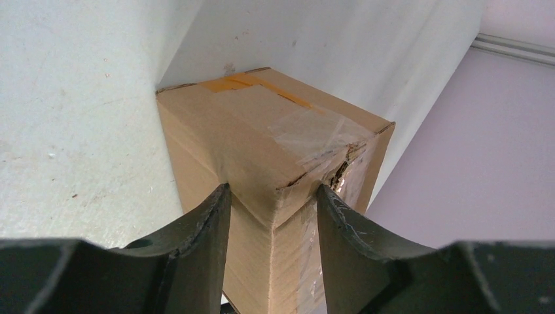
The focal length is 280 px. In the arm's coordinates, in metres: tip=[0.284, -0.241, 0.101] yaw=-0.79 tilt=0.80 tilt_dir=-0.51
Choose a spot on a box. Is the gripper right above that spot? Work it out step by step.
Box: at (262, 134)
Where the gripper would land: (274, 191)
Offset right in the image ≈ 0.006 m, after correcting for the viewing angle (in raw pixels, the point is left of the landing spot)
Offset up in the image ≈ 0.027 m
Image right, in the arm's axes = (cos(yaw), sin(yaw)) = (cos(-0.79), sin(-0.79)) = (0.704, -0.710)
Image up, in the arm's axes = (-sin(yaw), cos(yaw)) = (0.710, 0.704)
Move = offset right × image right + offset up × image up = 0.006 × (0.704, -0.710) + 0.027 × (0.710, 0.704) = (0.023, 0.015) m
New position = tip + move = (0.284, -0.241) + (0.023, 0.015) = (0.307, -0.226) m
Length of the move = √(0.023² + 0.015²) = 0.027 m
Lined up (within 0.02 m)? 0.027 ≥ 0.02, so no
